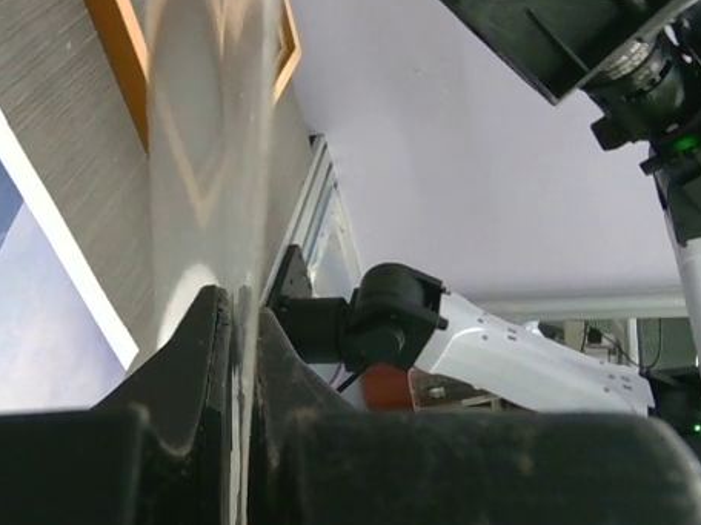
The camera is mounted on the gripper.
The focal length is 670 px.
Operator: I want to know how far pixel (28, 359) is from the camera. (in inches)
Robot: approximately 11.9 inches
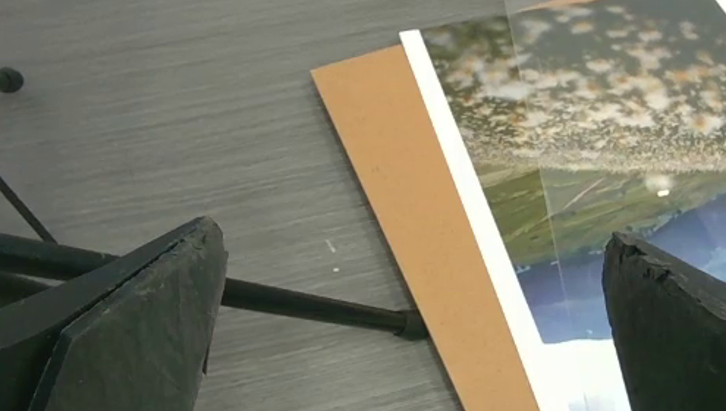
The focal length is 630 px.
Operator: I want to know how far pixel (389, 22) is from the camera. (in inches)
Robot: approximately 20.2 inches
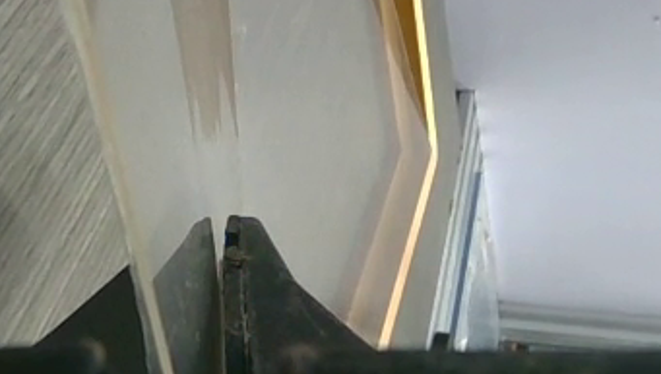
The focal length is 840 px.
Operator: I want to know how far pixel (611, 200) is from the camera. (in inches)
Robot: approximately 28.8 inches
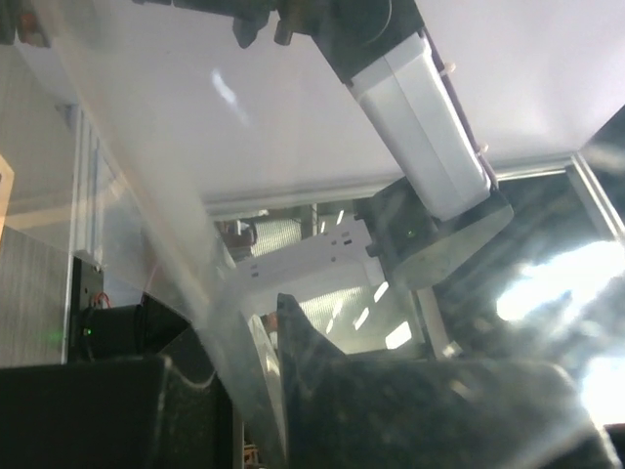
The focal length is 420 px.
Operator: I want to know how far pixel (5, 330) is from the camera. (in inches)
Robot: approximately 12.4 inches
